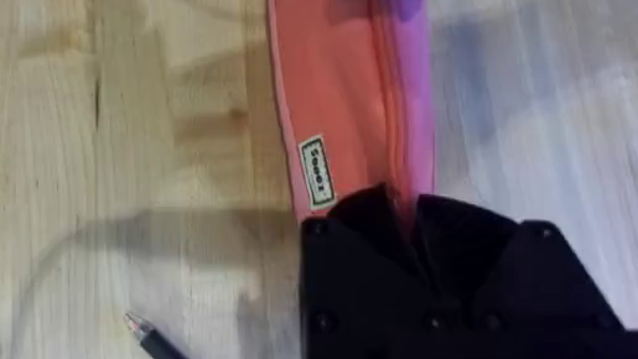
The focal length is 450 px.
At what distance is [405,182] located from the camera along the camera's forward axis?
198 millimetres

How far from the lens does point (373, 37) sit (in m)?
0.209

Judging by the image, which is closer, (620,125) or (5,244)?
(5,244)

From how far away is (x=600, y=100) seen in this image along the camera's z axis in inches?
12.53

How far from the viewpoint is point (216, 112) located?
0.276 meters

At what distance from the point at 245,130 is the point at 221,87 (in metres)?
0.032

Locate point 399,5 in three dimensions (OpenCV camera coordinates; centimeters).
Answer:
(3.7, -8.1, 21.0)

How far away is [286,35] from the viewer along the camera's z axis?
0.792 ft

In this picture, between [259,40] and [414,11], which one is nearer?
[414,11]

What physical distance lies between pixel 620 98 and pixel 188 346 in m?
0.323

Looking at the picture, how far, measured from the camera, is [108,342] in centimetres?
24.2

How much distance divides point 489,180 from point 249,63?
6.70 inches

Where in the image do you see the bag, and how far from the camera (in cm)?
(346, 95), 21.7 cm

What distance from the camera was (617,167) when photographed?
0.310 meters

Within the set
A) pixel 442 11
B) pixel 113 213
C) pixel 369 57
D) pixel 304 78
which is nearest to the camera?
pixel 369 57

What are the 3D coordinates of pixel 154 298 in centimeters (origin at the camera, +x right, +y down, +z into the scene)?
(-9.3, 6.7, 25.0)

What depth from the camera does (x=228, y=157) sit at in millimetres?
272

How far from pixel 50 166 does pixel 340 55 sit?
0.588 ft
